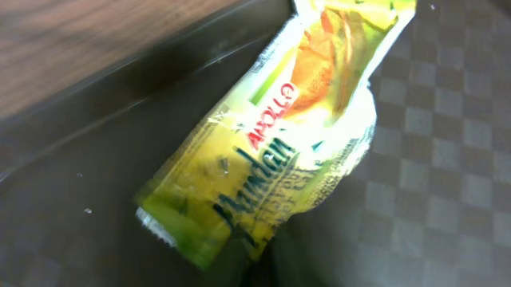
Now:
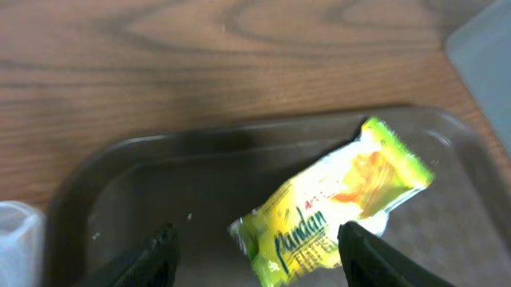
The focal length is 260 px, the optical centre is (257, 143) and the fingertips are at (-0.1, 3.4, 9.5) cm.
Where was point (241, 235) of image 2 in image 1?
[156, 224]
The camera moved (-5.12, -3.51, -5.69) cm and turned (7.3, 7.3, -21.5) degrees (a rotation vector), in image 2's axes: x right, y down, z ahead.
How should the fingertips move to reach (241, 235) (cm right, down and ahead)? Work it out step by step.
Same point in image 1: (156, 224)
Lens distortion: small
Corrected for the turn = (156, 224) rotated by (-7.3, -7.3, 21.5) degrees = (79, 213)
Shift in x = 79 - 241 = -162 px
Pixels from centre = 79 - 257 = -178 px
Depth = (focal length × move right - pixels from centre × move ahead) / shift = (260 × (-5.12) - (-178) × (-5.69)) / (-162) = (-1331.2 - 1012.82) / (-162) = -2344.02 / (-162) = 14.5 cm
Right of the camera = (x - centre x) × depth / focal length = (241 - 257) × 14.5 / 260 = -0.9 cm
Down from the camera = (y - centre y) × depth / focal length = (235 - 143) × 14.5 / 260 = 5.1 cm
From the fingertips = (right, down, depth) - fingertips = (-0.9, 5.1, 14.5) - (-0.1, 3.4, 9.5) = (-0.8, 1.7, 5.0) cm
Between the fingers? no
